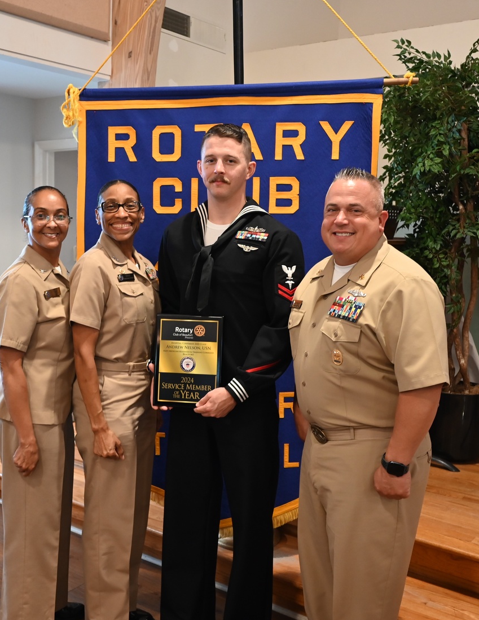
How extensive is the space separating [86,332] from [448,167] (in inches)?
90.2

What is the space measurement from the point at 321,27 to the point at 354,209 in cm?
479

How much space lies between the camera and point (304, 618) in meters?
2.54

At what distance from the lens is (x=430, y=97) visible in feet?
11.0

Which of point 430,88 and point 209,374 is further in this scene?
point 430,88

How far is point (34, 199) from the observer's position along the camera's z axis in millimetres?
2153

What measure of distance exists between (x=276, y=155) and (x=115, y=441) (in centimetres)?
128

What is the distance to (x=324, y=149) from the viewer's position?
2.60 meters

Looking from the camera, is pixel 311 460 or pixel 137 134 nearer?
pixel 311 460

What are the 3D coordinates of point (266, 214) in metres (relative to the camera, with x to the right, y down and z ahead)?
(0.09, -0.31, 2.16)

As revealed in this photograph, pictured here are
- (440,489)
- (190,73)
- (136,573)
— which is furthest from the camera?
(190,73)

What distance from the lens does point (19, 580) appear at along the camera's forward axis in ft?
7.10

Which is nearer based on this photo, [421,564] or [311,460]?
[311,460]

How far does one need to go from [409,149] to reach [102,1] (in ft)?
6.36

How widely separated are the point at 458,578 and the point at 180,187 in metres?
1.91

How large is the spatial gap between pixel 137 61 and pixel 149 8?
251 mm

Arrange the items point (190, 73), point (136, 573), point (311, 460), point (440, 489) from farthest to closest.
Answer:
point (190, 73) → point (440, 489) → point (136, 573) → point (311, 460)

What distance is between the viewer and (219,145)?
6.71 ft

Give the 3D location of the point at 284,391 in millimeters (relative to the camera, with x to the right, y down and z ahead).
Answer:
(181, 332, 2686)

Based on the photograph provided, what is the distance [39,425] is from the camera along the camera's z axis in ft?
7.04

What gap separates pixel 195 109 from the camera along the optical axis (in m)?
2.69

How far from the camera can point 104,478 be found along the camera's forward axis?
2187 millimetres

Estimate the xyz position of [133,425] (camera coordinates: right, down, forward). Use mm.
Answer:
(-355, 385, 2207)
